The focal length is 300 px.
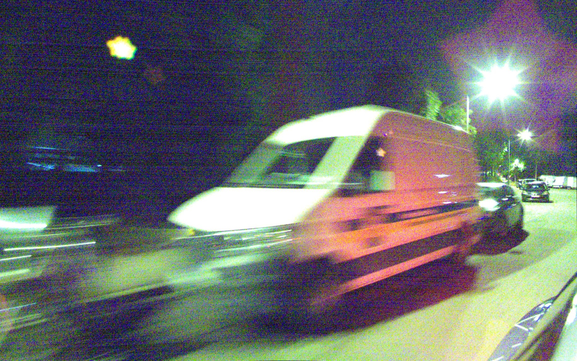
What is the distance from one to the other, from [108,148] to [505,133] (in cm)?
4498

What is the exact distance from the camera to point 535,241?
24.7 ft

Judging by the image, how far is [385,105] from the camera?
414 centimetres

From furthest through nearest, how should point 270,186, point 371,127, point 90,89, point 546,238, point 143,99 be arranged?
point 546,238 > point 90,89 > point 143,99 > point 371,127 > point 270,186

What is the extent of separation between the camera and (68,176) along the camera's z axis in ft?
56.7

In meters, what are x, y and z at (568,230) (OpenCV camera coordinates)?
(8.81, 1.59, 9.27)

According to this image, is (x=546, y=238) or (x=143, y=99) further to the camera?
(x=546, y=238)

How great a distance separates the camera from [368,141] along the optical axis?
3.87m

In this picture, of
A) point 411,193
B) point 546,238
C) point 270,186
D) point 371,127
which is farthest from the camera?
point 546,238

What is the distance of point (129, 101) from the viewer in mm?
6204

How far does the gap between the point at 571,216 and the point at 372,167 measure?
14.0m

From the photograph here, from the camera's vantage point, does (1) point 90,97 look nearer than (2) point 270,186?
No

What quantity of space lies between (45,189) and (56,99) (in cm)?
1314

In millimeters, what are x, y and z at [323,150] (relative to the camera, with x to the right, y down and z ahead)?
(449, -302, 3477)

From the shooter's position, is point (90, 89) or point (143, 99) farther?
point (90, 89)

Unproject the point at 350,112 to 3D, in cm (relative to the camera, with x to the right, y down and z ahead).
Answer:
(91, -86, 411)

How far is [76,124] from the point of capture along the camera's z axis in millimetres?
6378

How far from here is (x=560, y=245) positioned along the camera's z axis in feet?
23.2

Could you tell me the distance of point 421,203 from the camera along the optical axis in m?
4.32

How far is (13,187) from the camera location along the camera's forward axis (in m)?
15.7

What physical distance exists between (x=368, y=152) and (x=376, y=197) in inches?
33.4

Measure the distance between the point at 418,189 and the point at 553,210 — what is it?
53.3 feet

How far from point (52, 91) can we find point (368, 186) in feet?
23.1
